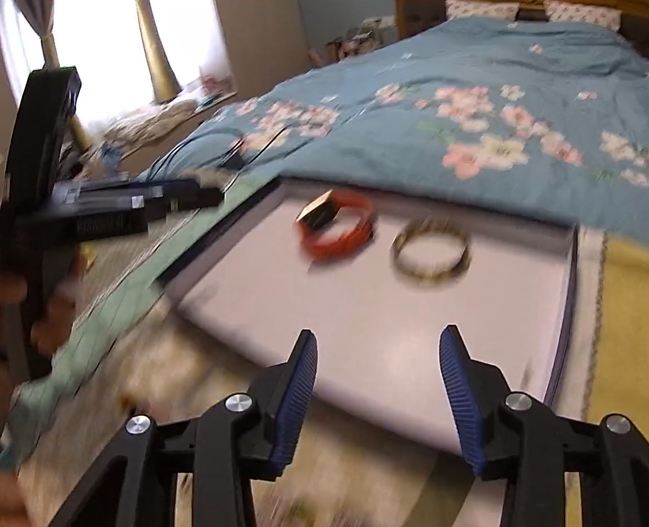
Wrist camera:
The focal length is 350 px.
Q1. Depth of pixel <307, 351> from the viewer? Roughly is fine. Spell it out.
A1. one hundred eleven millimetres

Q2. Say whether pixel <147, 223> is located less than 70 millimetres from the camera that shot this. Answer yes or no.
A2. no

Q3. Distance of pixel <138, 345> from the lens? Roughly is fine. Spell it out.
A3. two hundred sixty-nine millimetres

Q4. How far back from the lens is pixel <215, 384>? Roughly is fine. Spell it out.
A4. two hundred twenty-five millimetres

